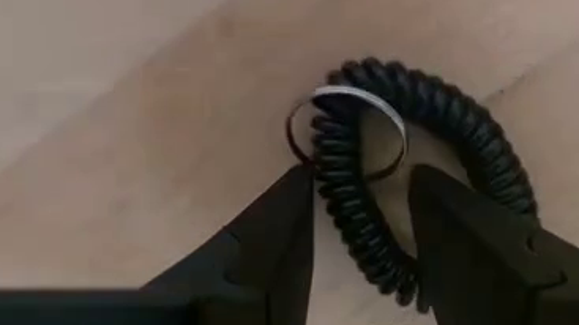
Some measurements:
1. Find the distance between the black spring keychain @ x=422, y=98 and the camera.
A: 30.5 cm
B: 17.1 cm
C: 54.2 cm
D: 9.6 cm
D
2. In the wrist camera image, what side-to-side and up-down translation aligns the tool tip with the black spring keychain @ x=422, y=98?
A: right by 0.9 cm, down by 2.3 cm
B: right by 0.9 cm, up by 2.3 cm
B
